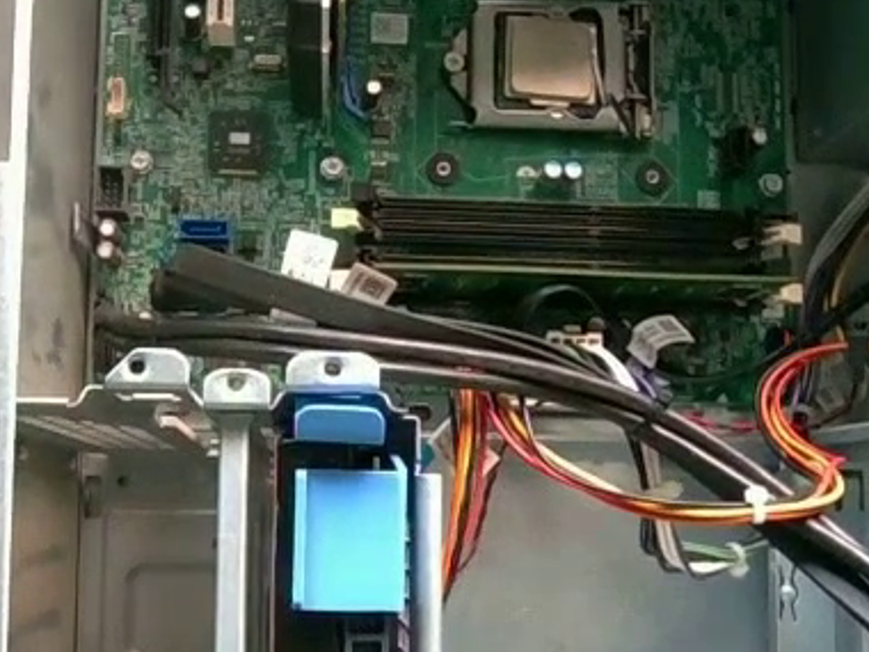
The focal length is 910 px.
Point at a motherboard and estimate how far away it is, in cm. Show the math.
Position in the image: (511, 94)
Endpoints: (99, 132), (785, 132)
Size in pixels = 785 - 99 = 686 px
Actual size ≈ 25.0 cm
Distance from the camera = focal length * actual size / size in pixels = 910 * 25.0 / 686 = 33.2 cm
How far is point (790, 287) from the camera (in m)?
0.307
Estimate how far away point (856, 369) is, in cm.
28.3
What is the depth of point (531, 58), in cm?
32.3
